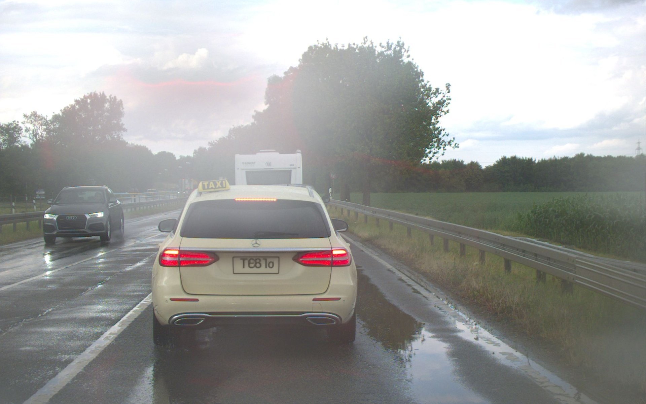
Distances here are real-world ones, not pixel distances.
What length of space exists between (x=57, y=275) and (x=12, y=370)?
10.6 meters

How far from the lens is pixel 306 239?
9638 mm

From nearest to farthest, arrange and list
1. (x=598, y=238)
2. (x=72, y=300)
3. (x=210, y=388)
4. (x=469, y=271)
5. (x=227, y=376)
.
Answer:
(x=210, y=388), (x=227, y=376), (x=72, y=300), (x=469, y=271), (x=598, y=238)

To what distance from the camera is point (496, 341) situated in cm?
1101

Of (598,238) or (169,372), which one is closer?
(169,372)

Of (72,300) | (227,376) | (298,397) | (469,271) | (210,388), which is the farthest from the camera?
(469,271)

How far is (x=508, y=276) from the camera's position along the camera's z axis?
16466 millimetres

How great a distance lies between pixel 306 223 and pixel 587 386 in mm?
2622

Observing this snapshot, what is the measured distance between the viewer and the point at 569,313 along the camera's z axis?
37.9 ft

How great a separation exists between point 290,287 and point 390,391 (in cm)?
149

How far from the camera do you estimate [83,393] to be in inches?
329

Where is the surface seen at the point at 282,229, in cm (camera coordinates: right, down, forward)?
(-32, 26, 955)

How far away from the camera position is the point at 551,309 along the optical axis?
12001mm

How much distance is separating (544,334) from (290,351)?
2729 millimetres

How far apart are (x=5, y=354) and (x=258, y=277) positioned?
8.18 ft

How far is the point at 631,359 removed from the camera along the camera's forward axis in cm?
909

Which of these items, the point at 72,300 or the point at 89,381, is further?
the point at 72,300

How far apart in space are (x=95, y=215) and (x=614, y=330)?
23.9 metres

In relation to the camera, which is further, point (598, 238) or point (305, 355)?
point (598, 238)

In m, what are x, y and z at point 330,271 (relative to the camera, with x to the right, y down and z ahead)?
(0.08, 0.60, 9.54)

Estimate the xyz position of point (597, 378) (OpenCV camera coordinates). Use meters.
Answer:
(2.12, 1.37, 8.81)

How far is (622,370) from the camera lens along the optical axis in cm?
863

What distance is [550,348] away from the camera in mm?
10408
